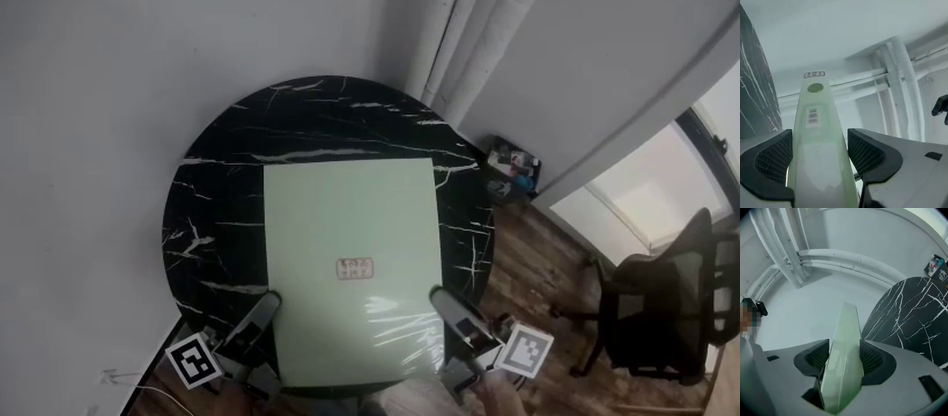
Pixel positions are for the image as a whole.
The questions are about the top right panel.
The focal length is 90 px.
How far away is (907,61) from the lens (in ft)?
3.07

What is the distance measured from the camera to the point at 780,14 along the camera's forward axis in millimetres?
248

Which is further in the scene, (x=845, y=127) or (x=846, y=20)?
(x=845, y=127)

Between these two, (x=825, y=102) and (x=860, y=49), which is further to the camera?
(x=860, y=49)

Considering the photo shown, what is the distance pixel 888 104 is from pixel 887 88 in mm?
289

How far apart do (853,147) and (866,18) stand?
2.420 ft

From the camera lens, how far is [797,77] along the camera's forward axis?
0.99 m

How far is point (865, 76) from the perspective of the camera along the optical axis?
108.1 centimetres

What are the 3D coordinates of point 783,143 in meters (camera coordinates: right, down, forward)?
(-0.049, 0.036, 0.070)

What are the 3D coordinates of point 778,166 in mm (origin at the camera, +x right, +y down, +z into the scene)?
(-50, 56, 63)

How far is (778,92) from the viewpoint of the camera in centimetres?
73.0

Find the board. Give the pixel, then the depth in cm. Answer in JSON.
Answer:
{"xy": [818, 156], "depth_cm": 8.4}

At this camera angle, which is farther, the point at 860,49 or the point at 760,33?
the point at 860,49

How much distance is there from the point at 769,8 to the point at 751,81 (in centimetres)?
33.3

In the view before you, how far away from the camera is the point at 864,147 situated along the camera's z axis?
0.255ft

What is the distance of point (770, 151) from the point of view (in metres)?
0.05

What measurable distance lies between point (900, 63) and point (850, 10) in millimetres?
846

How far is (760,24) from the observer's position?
24.1 cm
